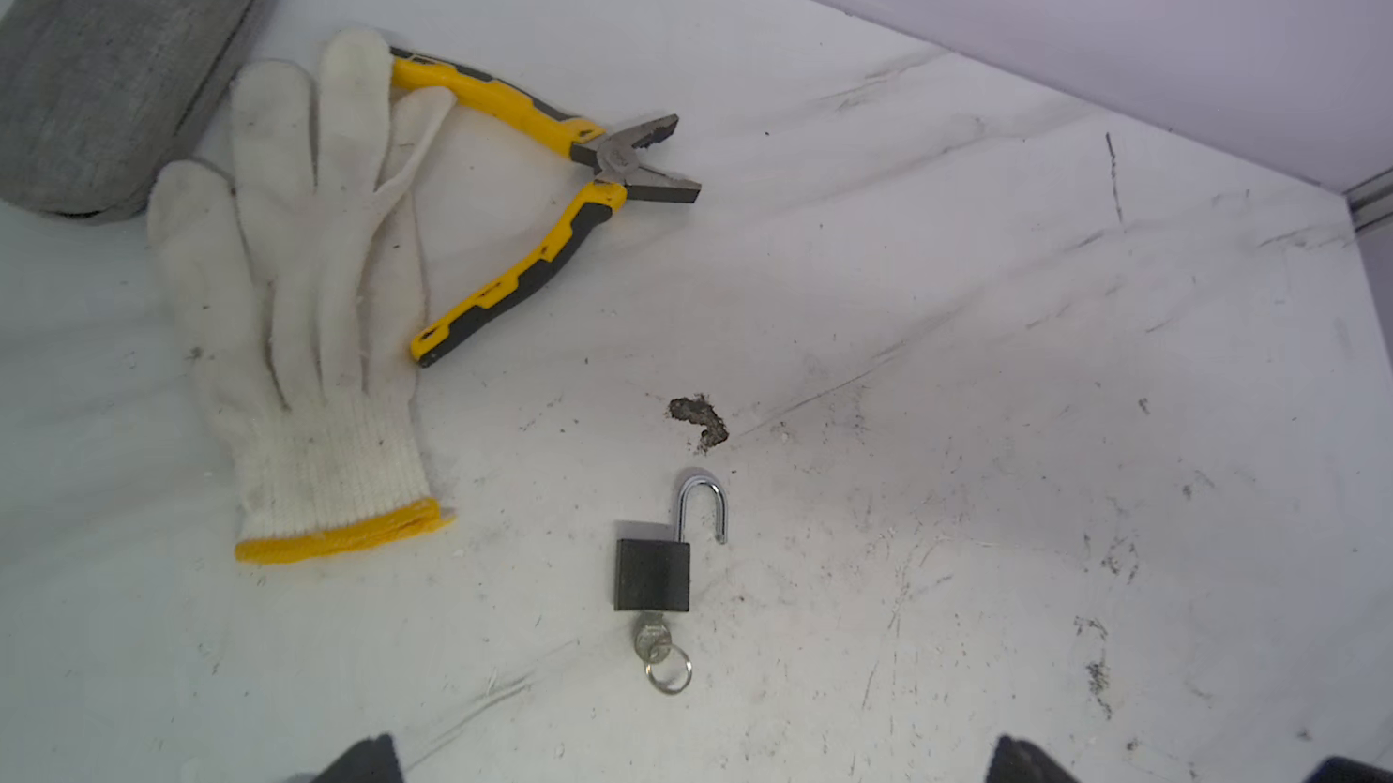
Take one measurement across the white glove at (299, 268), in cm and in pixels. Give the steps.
True span ~ 20.1 cm
Endpoints: (294, 560), (303, 71)
Apparent span = sqrt((303 - 294)**2 + (560 - 71)**2) = 489 px
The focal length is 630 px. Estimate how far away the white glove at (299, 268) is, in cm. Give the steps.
Depth = focal length * true span / apparent span = 630 * 20.1 / 489 = 25.9 cm
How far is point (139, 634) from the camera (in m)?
0.221
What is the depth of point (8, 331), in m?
0.231
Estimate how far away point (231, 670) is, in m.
0.226
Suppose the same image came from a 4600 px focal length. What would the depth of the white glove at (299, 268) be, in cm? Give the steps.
Depth = focal length * true span / apparent span = 4600 * 20.1 / 489 = 189.1 cm
